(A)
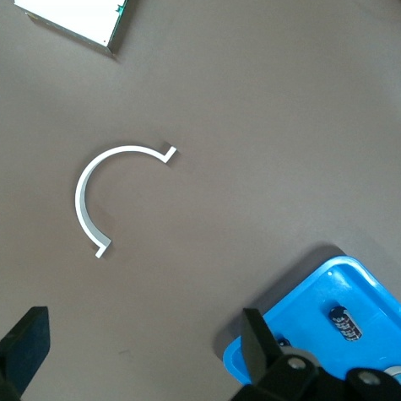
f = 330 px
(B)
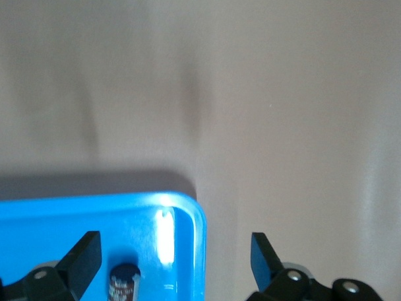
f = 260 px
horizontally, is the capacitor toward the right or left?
Left.
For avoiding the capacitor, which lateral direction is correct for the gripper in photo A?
Left.
